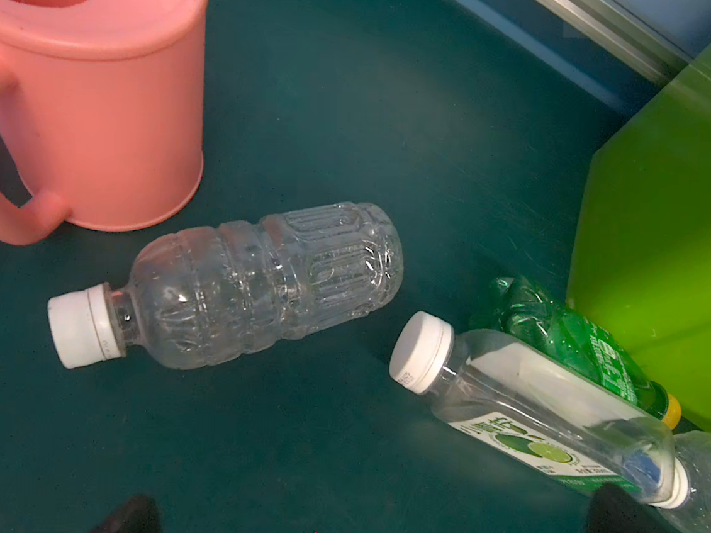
> When the gripper slides sideways to push the green bottle at (518, 310), which side of the gripper leads, left or right, from the camera's view?
Right
> If the robot was trying to centre the green bottle at (518, 310), did its aim overshoot to the right?
No
